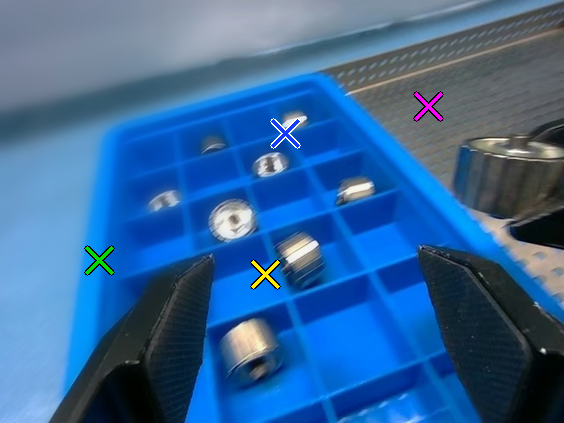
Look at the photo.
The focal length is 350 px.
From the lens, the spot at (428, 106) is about 0.413 m away.
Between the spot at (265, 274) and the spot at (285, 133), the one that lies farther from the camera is the spot at (285, 133).
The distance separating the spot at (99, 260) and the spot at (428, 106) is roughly 0.384 m.
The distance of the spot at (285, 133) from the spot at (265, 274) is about 0.147 m.
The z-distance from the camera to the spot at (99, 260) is 0.213 m.
